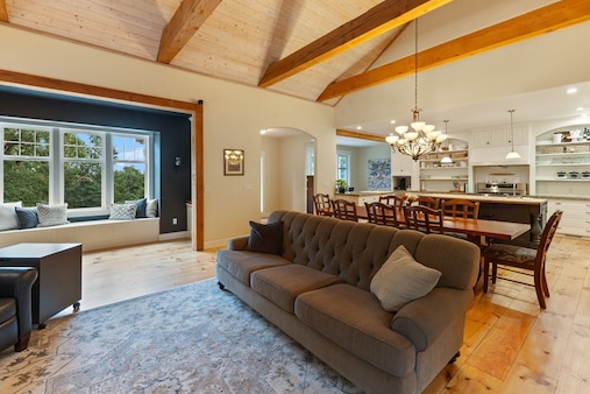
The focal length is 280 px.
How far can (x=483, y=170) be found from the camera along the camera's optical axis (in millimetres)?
7748

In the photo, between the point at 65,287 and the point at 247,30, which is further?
the point at 247,30

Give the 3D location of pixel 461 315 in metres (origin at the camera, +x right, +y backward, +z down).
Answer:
(1.07, -1.97, 0.76)

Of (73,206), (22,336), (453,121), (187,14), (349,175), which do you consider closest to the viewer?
(22,336)

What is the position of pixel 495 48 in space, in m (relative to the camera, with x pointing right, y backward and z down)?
(3.03, -4.36, -2.29)

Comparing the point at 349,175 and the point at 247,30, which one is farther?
the point at 349,175

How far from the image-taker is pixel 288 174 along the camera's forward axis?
9.10 m

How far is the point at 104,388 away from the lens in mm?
1748

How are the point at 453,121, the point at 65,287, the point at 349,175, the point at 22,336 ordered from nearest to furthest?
the point at 22,336 → the point at 65,287 → the point at 453,121 → the point at 349,175

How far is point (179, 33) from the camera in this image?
11.4ft

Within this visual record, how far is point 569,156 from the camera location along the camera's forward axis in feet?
21.7

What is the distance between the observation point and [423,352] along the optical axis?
165 centimetres

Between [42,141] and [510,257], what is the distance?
7.28m

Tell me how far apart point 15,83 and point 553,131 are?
32.7 ft

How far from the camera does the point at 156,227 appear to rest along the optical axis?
18.6 ft

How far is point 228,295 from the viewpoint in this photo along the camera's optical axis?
123 inches

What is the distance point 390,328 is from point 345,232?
1102 millimetres

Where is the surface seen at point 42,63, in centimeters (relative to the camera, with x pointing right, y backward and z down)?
(-329, -329, -174)

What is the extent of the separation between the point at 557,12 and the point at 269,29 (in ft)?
12.8

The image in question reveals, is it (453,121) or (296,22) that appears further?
(453,121)

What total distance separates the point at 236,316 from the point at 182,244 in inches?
129

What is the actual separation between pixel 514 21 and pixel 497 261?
3.39m

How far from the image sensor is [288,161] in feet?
29.7
